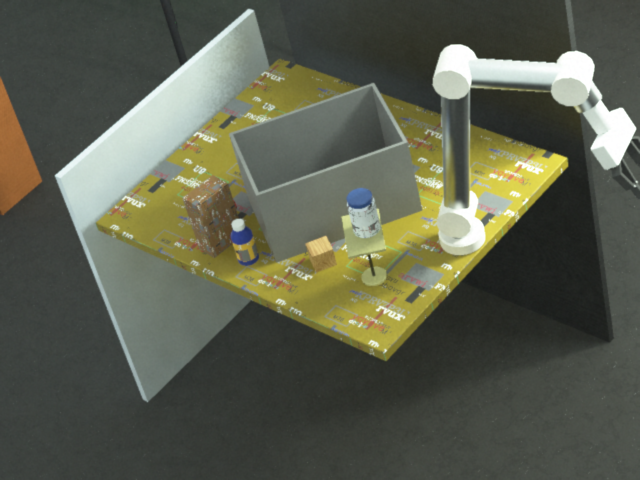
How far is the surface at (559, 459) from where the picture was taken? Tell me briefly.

It's about 4.66 m away.

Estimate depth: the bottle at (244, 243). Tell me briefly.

Its depth is about 4.32 m.

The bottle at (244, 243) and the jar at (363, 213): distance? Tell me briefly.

0.38 m

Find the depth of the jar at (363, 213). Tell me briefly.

That's 4.08 m.

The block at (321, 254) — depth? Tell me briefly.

Approximately 4.27 m.

